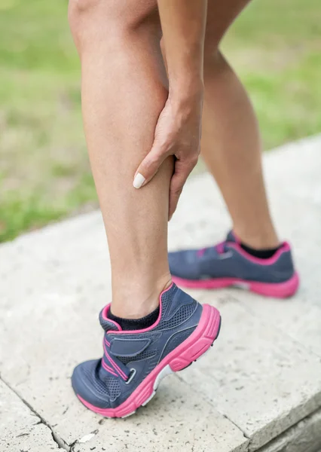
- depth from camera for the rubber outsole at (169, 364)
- Approx. 4.2 ft.
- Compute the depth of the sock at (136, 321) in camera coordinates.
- Approx. 4.2 ft.
